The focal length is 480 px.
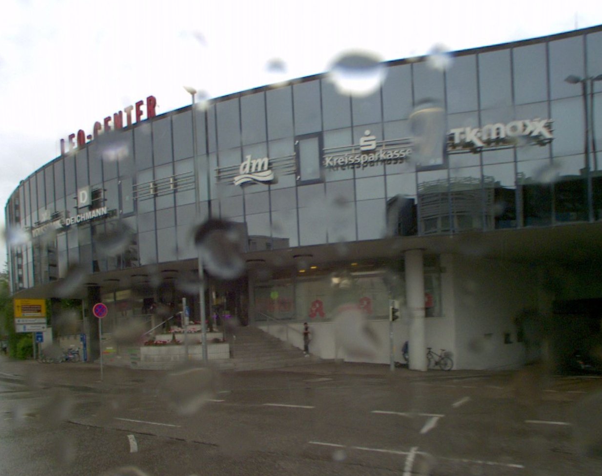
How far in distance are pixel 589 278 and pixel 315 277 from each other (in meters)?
17.1

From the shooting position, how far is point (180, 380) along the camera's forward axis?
18.1 meters

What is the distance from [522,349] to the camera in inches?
1128

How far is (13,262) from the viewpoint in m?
38.2

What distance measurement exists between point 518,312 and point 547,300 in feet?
11.1

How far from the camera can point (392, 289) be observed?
64.3 feet

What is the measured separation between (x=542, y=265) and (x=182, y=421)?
2848 centimetres

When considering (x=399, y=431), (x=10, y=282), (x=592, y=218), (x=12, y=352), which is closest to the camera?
(x=399, y=431)

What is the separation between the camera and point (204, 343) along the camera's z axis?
20.3 m

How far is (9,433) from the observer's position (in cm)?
3515

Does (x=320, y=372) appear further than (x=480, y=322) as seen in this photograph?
No

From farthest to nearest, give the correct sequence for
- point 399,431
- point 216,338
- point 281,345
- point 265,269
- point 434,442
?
point 265,269
point 281,345
point 216,338
point 399,431
point 434,442

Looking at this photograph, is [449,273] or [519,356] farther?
[519,356]

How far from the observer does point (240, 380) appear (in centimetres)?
1757

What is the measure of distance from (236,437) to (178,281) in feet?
76.8

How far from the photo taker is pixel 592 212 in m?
18.5

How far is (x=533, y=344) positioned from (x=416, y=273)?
517 inches

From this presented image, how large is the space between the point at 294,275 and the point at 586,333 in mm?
25448

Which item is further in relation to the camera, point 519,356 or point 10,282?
point 10,282

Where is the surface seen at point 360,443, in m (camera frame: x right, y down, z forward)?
(0.87, 2.96, 6.64)

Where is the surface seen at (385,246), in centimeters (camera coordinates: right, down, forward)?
(354, 47, 2101)

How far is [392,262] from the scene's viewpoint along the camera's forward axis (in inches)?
964

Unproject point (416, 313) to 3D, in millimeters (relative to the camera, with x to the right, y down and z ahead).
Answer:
(5185, 3436, 21798)
